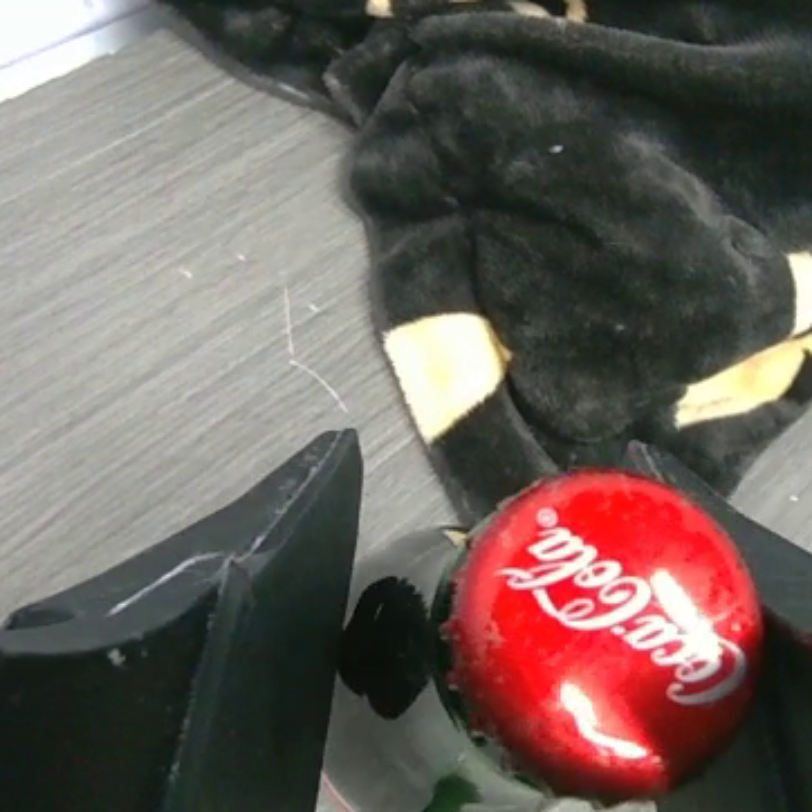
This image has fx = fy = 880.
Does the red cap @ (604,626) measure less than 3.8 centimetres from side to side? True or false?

true

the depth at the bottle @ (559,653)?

7.0 centimetres

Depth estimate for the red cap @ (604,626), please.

7.1 centimetres

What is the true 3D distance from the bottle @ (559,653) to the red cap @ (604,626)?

0.4 centimetres

